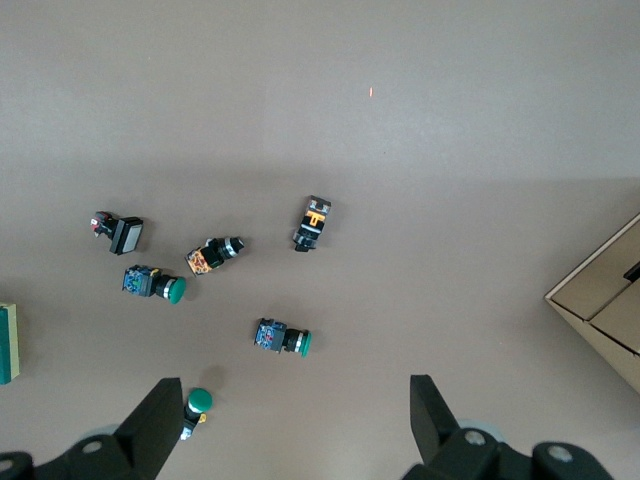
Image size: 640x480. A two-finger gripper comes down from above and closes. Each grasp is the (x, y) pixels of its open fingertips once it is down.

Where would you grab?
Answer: [[295, 218], [328, 231]]

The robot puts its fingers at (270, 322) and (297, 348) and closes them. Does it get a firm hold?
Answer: No

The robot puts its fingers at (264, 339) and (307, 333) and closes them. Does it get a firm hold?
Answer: No

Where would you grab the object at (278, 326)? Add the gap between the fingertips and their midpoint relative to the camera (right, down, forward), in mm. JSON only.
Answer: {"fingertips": [[285, 355], [296, 320]], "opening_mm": 59, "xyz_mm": [-47, 143, 575]}

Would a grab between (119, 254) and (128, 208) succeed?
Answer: Yes

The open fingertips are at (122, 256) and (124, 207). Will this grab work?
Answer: Yes

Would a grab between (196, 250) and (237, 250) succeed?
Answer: No

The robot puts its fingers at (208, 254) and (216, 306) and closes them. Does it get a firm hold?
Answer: No

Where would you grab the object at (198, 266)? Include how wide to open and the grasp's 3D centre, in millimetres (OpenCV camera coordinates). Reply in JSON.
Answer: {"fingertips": [[205, 233], [228, 267]], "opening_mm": 59, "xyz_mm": [-148, 13, 546]}

